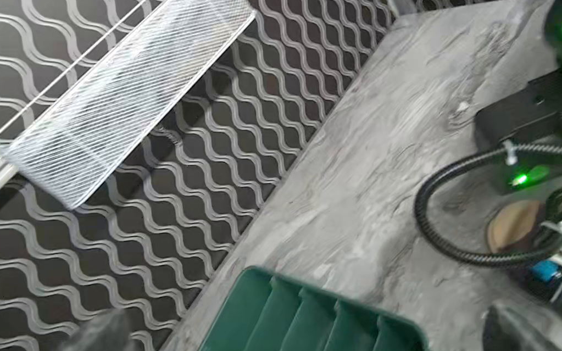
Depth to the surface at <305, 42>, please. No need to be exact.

about 822 millimetres

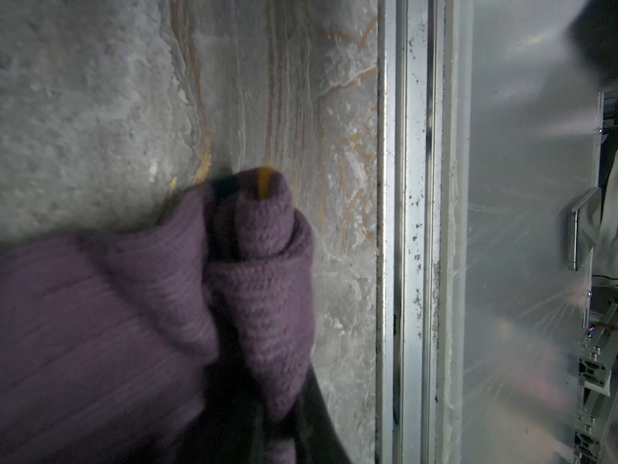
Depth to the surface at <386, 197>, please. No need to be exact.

about 140 millimetres

